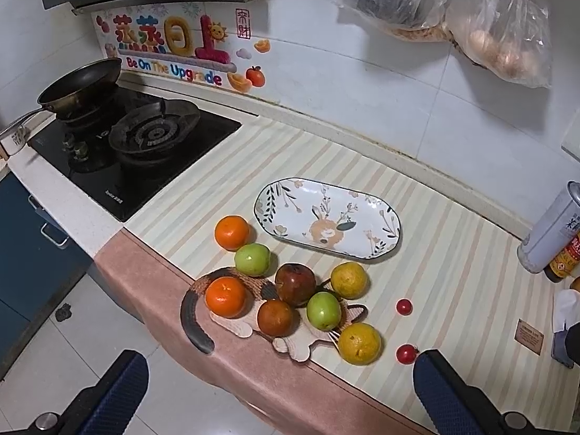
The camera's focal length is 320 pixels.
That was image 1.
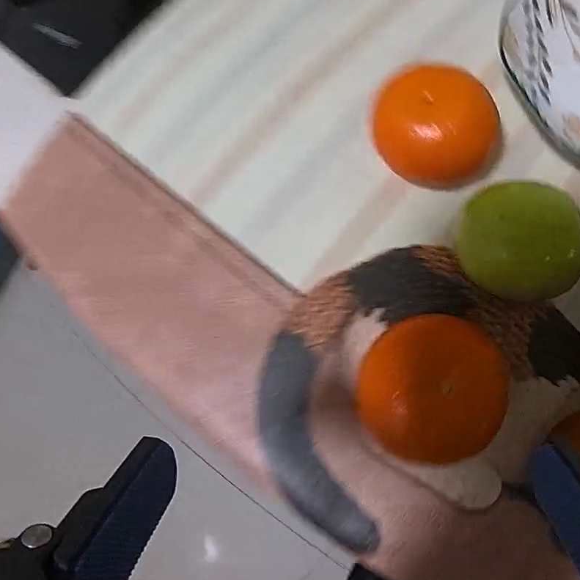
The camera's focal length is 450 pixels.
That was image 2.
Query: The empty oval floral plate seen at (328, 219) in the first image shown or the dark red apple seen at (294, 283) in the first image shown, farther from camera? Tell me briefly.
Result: The more distant is the empty oval floral plate.
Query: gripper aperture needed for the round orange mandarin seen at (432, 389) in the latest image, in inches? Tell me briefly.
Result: roughly 2.5 in
